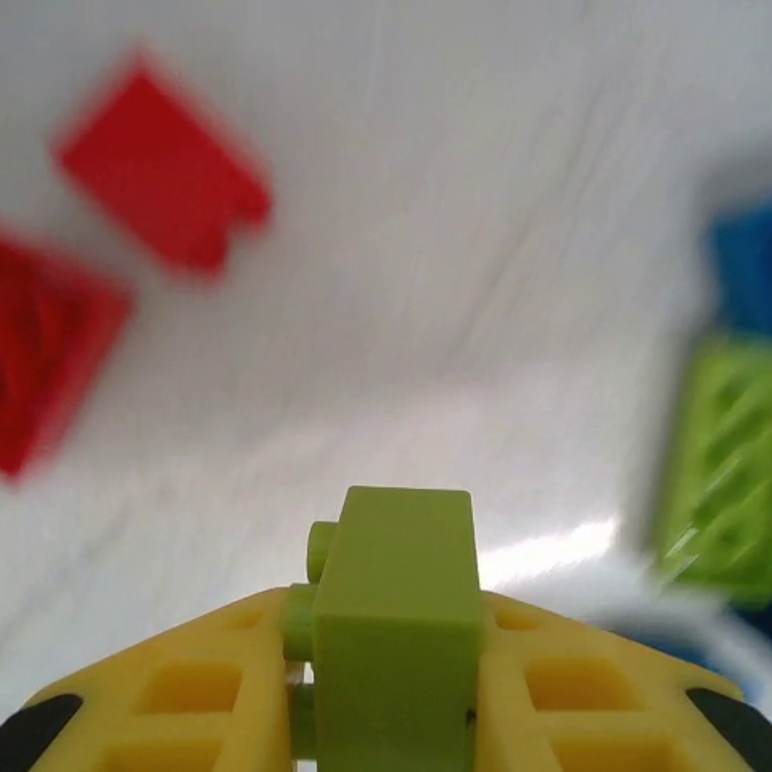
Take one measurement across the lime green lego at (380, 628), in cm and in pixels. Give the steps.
Actual size ≈ 2.4 cm
Edge pixels: (282, 628), (481, 628)
Apparent size = 481 − 282 = 199 px
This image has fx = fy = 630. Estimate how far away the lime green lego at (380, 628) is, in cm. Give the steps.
Depth = focal length × actual size / apparent size = 630 × 2.4 / 199 = 7.6 cm
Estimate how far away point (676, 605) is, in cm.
17.5
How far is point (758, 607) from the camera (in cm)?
16.6
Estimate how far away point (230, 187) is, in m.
0.140
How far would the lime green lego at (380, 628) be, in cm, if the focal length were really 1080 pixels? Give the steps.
Depth = focal length × actual size / apparent size = 1080 × 2.4 / 199 = 13.0 cm
